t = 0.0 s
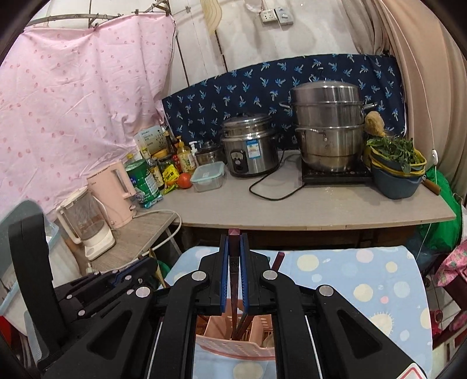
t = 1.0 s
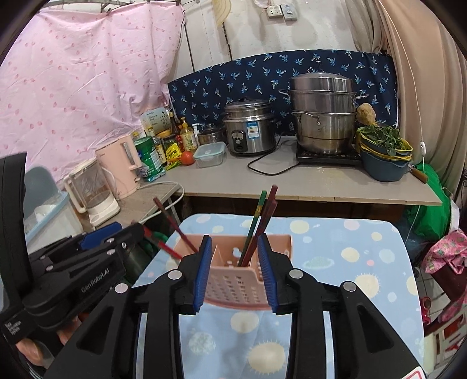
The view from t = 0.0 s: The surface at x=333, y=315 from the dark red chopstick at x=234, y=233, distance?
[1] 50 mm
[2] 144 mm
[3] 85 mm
[3]
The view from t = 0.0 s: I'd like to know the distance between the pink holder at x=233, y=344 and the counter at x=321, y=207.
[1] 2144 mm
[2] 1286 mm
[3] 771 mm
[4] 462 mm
[4]
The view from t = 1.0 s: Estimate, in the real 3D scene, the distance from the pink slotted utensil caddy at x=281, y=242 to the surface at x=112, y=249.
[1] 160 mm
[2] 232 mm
[2]
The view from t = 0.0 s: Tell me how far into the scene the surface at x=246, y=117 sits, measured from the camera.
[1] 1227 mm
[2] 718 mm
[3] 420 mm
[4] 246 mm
[2]
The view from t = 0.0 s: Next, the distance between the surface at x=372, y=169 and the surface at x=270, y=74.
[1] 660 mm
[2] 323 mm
[1]
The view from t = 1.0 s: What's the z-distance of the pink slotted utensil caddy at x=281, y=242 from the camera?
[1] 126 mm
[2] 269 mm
[2]
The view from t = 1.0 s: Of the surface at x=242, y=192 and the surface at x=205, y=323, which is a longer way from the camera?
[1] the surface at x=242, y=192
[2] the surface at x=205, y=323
[1]
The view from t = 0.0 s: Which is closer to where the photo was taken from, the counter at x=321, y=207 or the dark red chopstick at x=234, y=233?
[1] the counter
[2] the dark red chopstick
[2]
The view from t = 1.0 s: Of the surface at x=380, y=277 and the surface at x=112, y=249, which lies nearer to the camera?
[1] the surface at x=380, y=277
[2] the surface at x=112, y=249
[2]
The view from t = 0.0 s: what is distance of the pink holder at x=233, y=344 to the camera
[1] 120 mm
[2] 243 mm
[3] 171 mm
[3]
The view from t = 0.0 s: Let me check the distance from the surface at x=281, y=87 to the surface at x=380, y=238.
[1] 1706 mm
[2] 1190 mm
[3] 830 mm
[3]
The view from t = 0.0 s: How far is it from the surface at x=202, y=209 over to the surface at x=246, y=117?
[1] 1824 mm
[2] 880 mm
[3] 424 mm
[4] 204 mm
[3]
